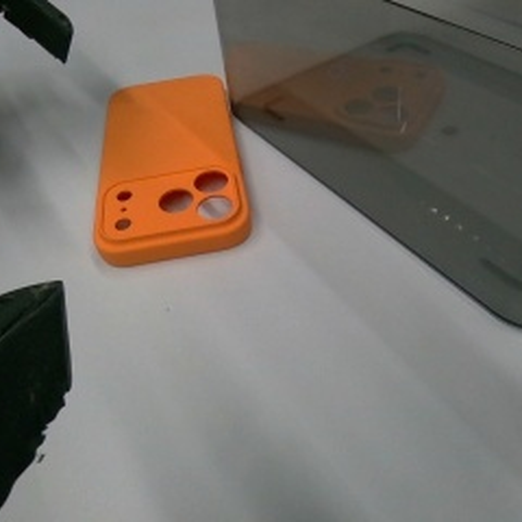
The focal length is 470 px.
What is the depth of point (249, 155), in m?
0.270
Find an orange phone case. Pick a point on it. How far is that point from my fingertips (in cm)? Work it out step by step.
Where the fingertips would meet: at (289, 288), depth ≈ 11.2 cm
Orange phone case: at (170, 201), depth ≈ 23.4 cm
Ahead = object depth - fingertip depth = 23.4 - 11.2 = 12.2 cm
Right of the fingertips ≈ -4.9 cm
Down from the fingertips ≈ -3.6 cm
Straight-line distance = √(ahead² + right² + down²) = √(12.2² + (-4.9)² + (-3.6)²) = 13.6 cm
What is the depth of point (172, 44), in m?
0.375
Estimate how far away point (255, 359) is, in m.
0.184
